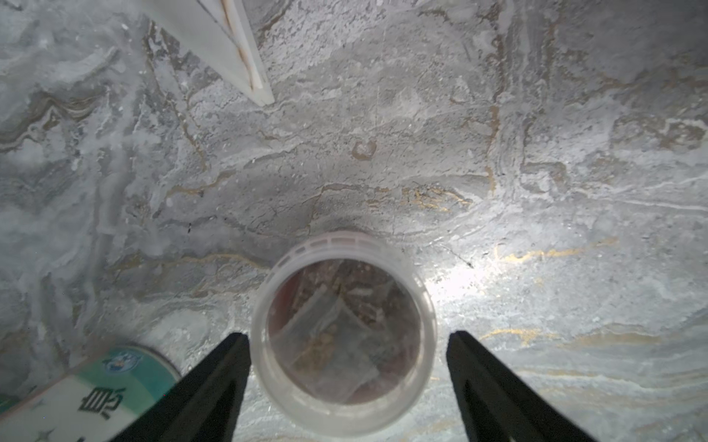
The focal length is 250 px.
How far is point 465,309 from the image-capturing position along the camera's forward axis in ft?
0.50

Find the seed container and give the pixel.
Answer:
(345,307)

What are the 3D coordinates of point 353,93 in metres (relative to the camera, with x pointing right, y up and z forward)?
(0.003, 0.062, 0.143)

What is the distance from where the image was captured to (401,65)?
0.461 feet

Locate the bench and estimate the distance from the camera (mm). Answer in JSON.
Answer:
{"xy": [497, 153], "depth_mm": 142}

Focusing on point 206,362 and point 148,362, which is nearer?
point 206,362

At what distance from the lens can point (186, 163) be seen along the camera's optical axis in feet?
0.50

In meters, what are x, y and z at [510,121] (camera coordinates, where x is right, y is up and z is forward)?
(0.092, 0.046, 0.140)

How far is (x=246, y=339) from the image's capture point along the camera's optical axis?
96 mm

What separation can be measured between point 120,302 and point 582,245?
28.8 centimetres

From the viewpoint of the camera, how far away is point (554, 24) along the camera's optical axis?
0.441ft

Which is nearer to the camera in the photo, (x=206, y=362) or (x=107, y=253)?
(x=206, y=362)

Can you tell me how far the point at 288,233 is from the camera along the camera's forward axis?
152 millimetres

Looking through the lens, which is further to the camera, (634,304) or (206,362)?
(634,304)

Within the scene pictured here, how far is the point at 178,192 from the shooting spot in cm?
15.3

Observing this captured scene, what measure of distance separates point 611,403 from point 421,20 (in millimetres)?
244

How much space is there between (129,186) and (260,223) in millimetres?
86

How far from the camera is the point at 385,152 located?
0.14m

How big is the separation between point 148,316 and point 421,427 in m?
0.19
